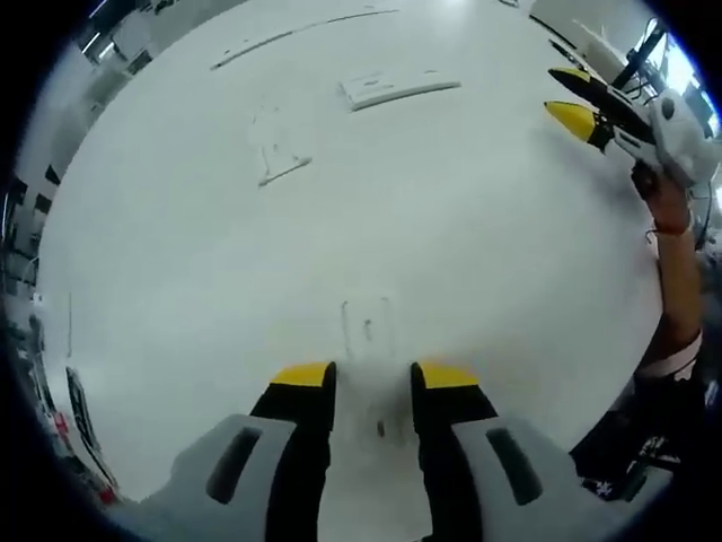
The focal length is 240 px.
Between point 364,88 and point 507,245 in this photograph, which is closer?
point 507,245

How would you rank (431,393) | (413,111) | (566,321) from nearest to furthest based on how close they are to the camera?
(431,393), (566,321), (413,111)

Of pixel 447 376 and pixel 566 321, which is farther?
pixel 566 321

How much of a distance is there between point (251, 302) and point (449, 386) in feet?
0.430

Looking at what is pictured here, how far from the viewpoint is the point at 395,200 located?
0.155 m

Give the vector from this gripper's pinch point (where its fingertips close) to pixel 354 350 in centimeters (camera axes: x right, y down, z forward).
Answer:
(-0.7, 0.2, 1.5)

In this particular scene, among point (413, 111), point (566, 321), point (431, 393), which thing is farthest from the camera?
point (413, 111)

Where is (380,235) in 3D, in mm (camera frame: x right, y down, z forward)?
(7, -18, 151)

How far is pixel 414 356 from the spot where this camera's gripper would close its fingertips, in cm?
3.3

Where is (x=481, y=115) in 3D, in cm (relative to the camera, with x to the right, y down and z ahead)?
(10.1, -13.5, 16.9)

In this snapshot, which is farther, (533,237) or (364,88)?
(364,88)

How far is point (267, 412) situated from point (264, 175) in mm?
161

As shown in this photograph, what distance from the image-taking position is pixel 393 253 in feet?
0.488

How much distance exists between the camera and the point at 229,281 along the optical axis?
0.149 metres

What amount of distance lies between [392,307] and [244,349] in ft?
0.344

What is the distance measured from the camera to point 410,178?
158 millimetres

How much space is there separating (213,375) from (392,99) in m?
0.269

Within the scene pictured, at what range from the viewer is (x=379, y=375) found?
0.136 meters

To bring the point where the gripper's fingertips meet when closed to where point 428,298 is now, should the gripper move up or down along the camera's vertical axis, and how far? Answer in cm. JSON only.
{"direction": "up", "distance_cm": 2.9}

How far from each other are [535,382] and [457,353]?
73 mm

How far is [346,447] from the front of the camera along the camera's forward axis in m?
0.126

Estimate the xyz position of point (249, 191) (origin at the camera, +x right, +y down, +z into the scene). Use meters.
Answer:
(-0.093, -0.056, 0.161)

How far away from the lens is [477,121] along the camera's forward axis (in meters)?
0.168

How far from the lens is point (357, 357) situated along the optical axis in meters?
0.138

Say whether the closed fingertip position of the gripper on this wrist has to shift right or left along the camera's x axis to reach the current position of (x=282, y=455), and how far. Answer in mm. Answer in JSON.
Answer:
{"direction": "left", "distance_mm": 22}

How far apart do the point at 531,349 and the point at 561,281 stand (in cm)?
5.8

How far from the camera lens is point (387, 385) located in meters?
0.134
